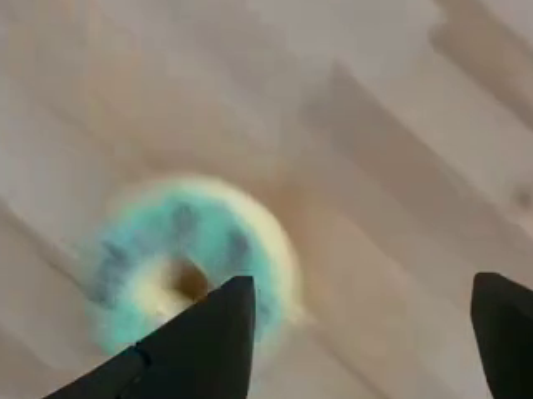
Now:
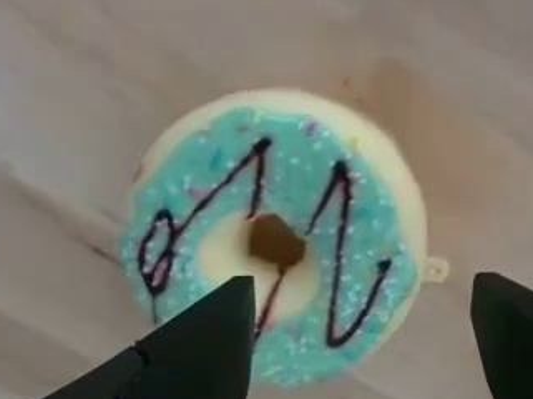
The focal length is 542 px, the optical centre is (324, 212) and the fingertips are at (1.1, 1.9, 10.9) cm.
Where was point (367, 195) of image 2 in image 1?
[257, 256]
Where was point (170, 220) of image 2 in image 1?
[118, 255]
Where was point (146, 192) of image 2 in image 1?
[103, 232]
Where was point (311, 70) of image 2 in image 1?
[236, 167]
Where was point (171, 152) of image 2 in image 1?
[126, 207]
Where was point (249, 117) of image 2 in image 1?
[185, 193]
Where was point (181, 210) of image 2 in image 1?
[127, 249]
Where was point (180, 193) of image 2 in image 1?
[127, 237]
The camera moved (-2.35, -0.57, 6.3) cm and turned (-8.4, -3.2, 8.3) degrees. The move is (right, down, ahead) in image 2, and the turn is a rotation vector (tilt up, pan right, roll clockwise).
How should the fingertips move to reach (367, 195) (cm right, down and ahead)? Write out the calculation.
In image 1: (257, 256)
Lens distortion: small
Corrected for the turn = (257, 256) rotated by (8.4, 3.2, -8.3) degrees = (289, 184)
Parallax in x = 289 − 367 = -78 px
Pixels from centre = 289 − 324 = -35 px
Depth = (focal length × move right − pixels from centre × move ahead) ÷ parallax = (542 × (-2.35) − (-35) × 6.3) ÷ (-78) = (-1273.7 − (-220.5)) ÷ (-78) = -1053.2 ÷ (-78) = 13.5 cm
Right of the camera = (x − centre x) × depth ÷ focal length = (367 − 324) × 13.5 ÷ 542 = 1.1 cm
Down from the camera = (y − centre y) × depth ÷ focal length = (195 − 212) × 13.5 ÷ 542 = -0.4 cm
Offset = (right, down, depth) − fingertips = (1.1, -0.4, 13.5) − (1.1, 1.9, 10.9) = (0.0, -2.3, 2.6) cm
Would the fingertips close on that exact spot? no
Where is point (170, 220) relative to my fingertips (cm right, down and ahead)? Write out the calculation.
In image 1: (118, 255)
Lens distortion: small
Corrected for the turn = (118, 255) rotated by (8.4, 3.2, -8.3) degrees = (155, 202)
Parallax in y = 202 − 220 = -18 px
Pixels from centre = 202 − 212 = -10 px
Depth = (focal length × move down − pixels from centre × move ahead) ÷ parallax = (542 × (-0.57) − (-10) × 6.3) ÷ (-18) = (-308.94 − (-63)) ÷ (-18) = -245.94 ÷ (-18) = 13.7 cm
Right of the camera = (x − centre x) × depth ÷ focal length = (170 − 324) × 13.7 ÷ 542 = -3.9 cm
Down from the camera = (y − centre y) × depth ÷ focal length = (220 − 212) × 13.7 ÷ 542 = 0.2 cm
Offset = (right, down, depth) − fingertips = (-3.9, 0.2, 13.7) − (1.1, 1.9, 10.9) = (-5.0, -1.7, 2.8) cm
Would the fingertips close on that exact spot? no
